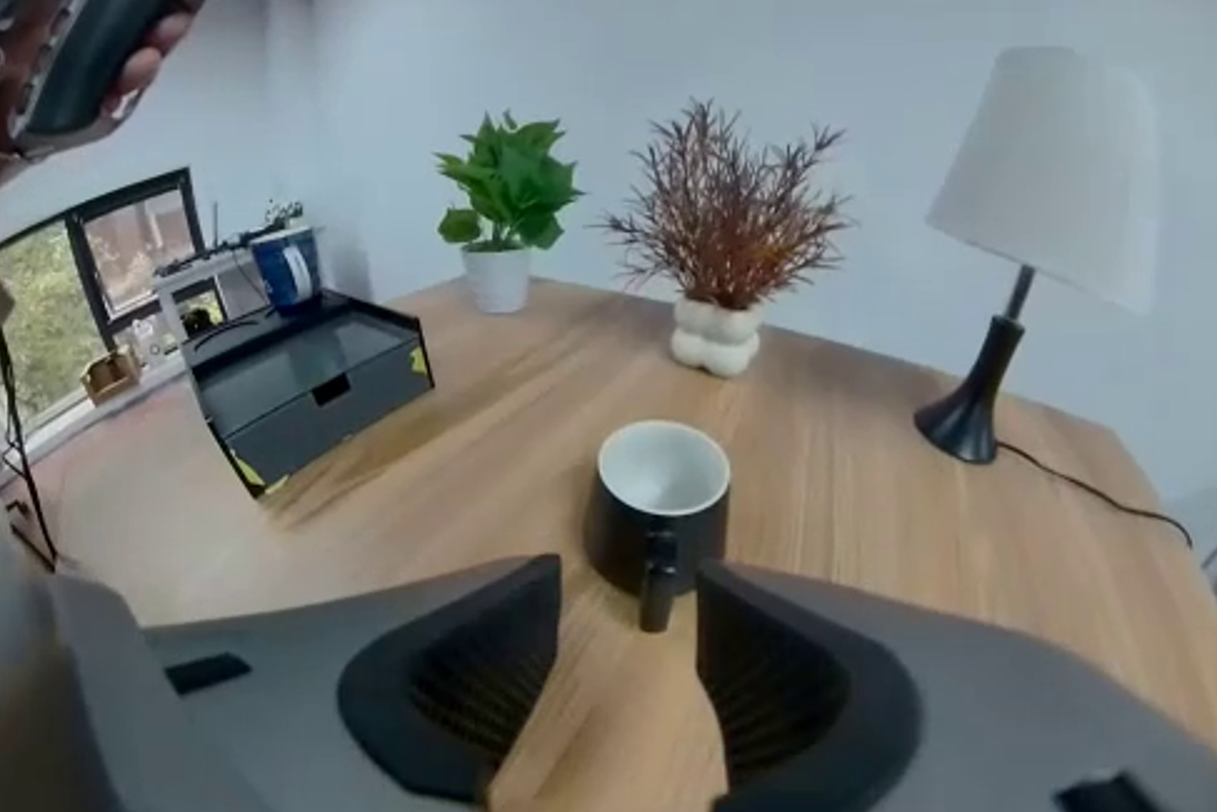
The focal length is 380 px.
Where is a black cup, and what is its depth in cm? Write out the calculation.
Position in the image: (643, 470)
Edge pixels: (640, 624), (674, 422)
Span in pixels = sqrt((674 - 640)**2 + (624 - 422)**2) = 205 px
True span ~ 11.4 cm
Distance = focal length * true span / span in pixels = 380 * 11.4 / 205 = 21.1 cm
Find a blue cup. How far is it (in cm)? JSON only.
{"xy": [288, 263], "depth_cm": 31.4}
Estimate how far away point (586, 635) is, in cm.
17.2
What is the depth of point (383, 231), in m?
1.830
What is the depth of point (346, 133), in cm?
163.0
